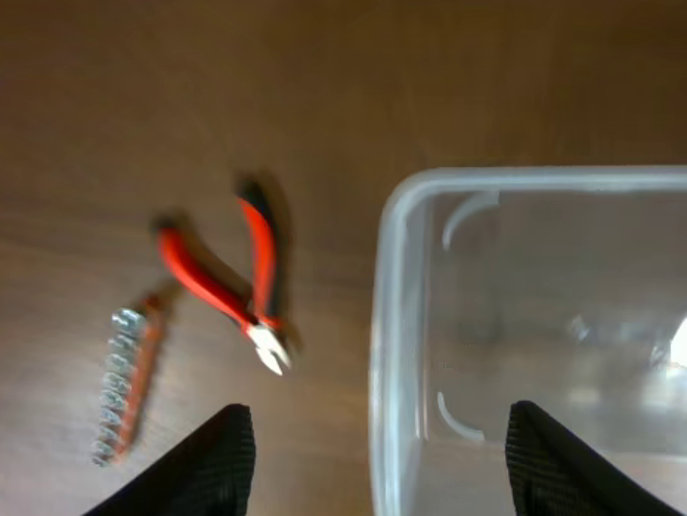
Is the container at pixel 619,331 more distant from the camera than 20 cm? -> Yes
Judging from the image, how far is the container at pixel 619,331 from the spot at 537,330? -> 4.4 cm
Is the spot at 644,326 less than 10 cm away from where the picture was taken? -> No
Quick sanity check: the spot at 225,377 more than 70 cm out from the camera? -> No
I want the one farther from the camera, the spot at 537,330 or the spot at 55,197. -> The spot at 55,197
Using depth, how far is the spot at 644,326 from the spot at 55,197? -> 34.6 cm
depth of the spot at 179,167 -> 27.8 cm
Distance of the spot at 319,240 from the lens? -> 27.1 cm
